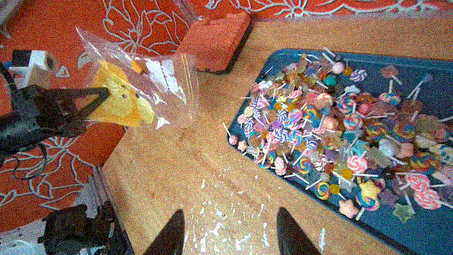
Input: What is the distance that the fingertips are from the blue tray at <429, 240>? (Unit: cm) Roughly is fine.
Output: 28
